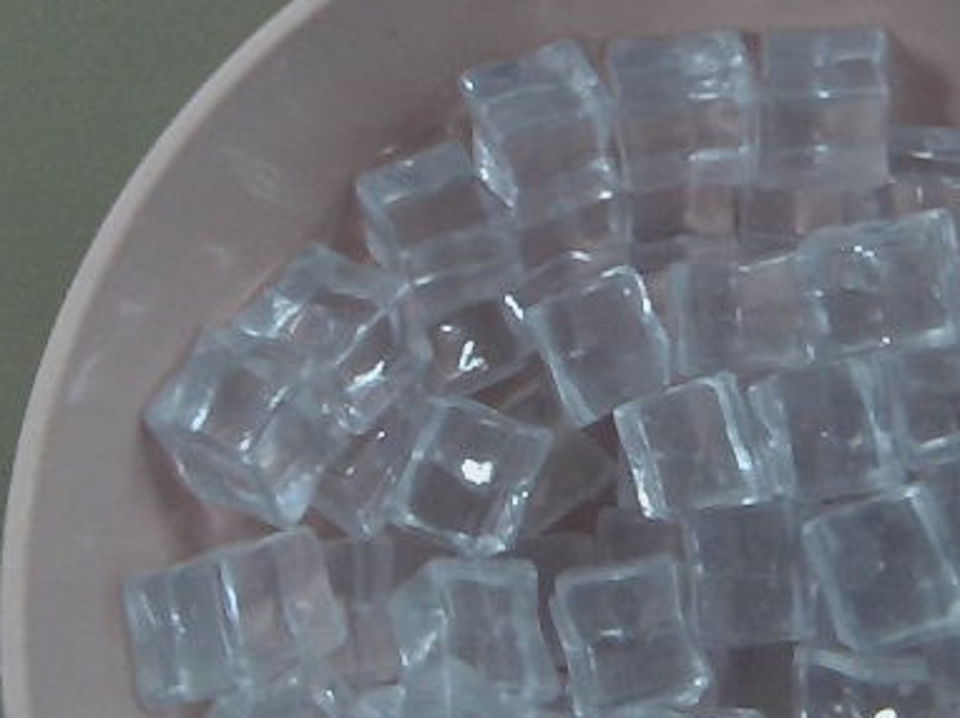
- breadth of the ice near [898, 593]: 2.1 centimetres
